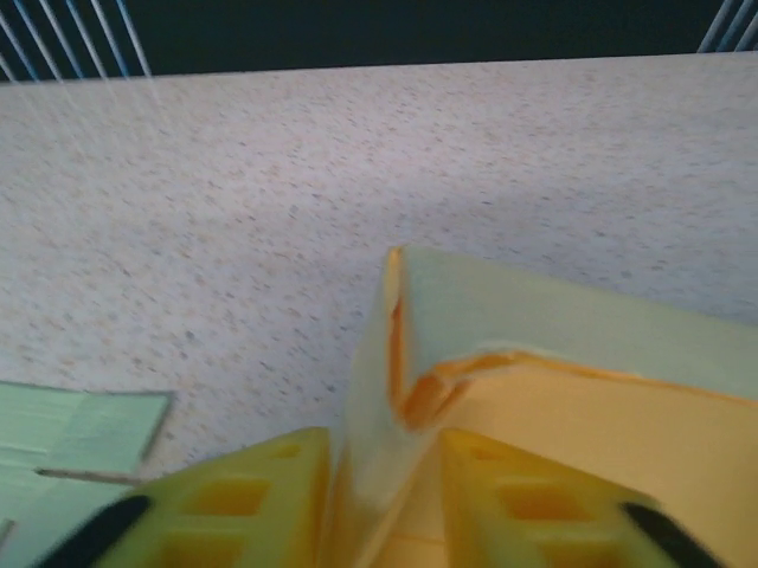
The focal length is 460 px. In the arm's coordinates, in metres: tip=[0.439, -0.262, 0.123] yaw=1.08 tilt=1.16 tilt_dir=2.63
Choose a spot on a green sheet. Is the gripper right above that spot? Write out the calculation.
Green sheet: at (53, 428)
Spot straight below the gripper: (372, 551)
Gap right in the picture ≈ -0.144 m
Gap up in the picture ≈ 0.044 m
Picture right, in the arm's axes = (cos(yaw), sin(yaw)) = (cos(1.08), sin(1.08)) = (0.471, 0.882)
Picture up, in the arm's axes = (-sin(yaw), cos(yaw)) = (-0.882, 0.471)
Move = gap right × picture right + gap up × picture up = -0.144 × (0.471, 0.882) + 0.044 × (-0.882, 0.471) = (-0.107, -0.106) m
Goal = tip + move = (0.439, -0.262) + (-0.107, -0.106) = (0.332, -0.368) m
Distance to move = √((-0.107)² + (-0.106)²) = 0.151 m
Lined up (within 0.02 m)? 0.151 ≥ 0.02, so no
